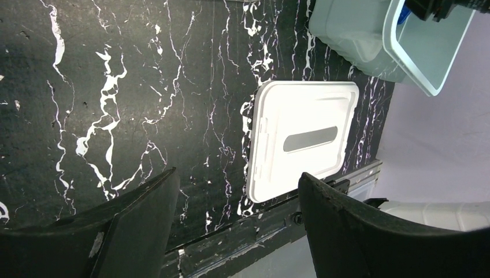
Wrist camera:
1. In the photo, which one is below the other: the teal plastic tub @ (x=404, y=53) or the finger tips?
The finger tips
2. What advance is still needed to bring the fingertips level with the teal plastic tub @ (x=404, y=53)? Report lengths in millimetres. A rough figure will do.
214 millimetres
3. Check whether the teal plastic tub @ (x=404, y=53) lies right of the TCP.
Yes
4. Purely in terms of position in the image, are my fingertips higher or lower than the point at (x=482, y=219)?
Higher
